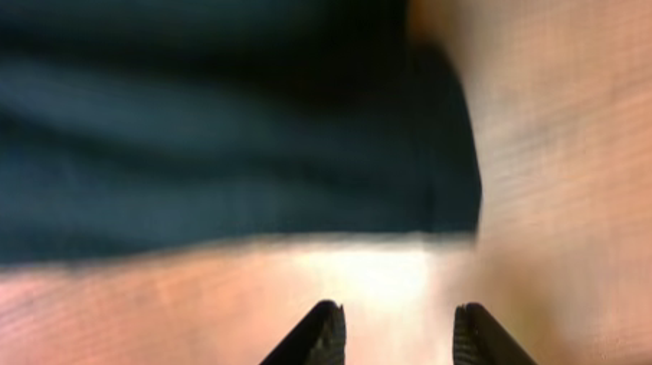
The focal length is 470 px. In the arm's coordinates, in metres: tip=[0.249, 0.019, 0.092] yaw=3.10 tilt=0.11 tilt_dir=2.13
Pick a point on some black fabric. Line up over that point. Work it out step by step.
Black fabric: pixel (195, 99)
Going straight down, the gripper lands at: (383, 126)
Error right in the picture ≈ -0.069 m
Error up in the picture ≈ 0.011 m
Picture right, in the arm's axes = (cos(yaw), sin(yaw)) = (cos(3.10), sin(3.10)) = (-0.999, 0.042)
Picture up, in the arm's axes = (-sin(yaw), cos(yaw)) = (-0.042, -0.999)
Move = error right * picture right + error up * picture up = -0.069 * (-0.999, 0.042) + 0.011 * (-0.042, -0.999) = (0.068, -0.014) m
Target = tip + move = (0.249, 0.019) + (0.068, -0.014) = (0.317, 0.005) m
Distance to move = sqrt(0.068^2 + (-0.014)^2) = 0.069 m
Lined up before moving (within 0.02 m)? 0.069 >= 0.02, so no
